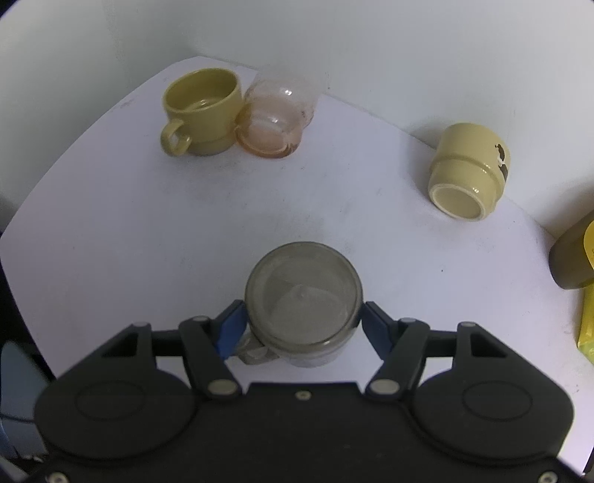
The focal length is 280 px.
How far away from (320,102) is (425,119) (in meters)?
0.142

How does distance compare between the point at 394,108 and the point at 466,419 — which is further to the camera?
the point at 394,108

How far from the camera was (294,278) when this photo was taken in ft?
0.428

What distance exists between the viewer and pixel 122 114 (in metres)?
0.316

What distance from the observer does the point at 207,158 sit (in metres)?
0.285

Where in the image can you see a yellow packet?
(588, 323)

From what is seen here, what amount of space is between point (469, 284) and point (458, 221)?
7.4cm

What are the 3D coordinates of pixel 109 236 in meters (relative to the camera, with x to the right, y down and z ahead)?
(-0.206, -0.015, 0.235)

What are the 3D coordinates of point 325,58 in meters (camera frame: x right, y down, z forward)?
(0.023, -0.230, 0.270)

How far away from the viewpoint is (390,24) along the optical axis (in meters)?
0.203

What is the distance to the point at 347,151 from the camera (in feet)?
1.002

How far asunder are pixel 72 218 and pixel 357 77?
38.3cm

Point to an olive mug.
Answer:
(202,110)

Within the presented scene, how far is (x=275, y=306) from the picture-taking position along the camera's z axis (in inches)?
4.95

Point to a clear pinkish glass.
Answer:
(277, 119)

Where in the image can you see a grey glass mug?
(303, 294)

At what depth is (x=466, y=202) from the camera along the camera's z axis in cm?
24.4

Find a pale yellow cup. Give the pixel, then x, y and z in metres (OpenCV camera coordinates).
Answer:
(468,175), at (0.150, -0.070, 0.215)

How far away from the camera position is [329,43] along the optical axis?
0.820 feet

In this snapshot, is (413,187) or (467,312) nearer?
(467,312)

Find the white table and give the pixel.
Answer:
(111, 223)

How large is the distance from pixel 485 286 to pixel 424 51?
26.1 centimetres

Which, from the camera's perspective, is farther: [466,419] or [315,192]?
[315,192]
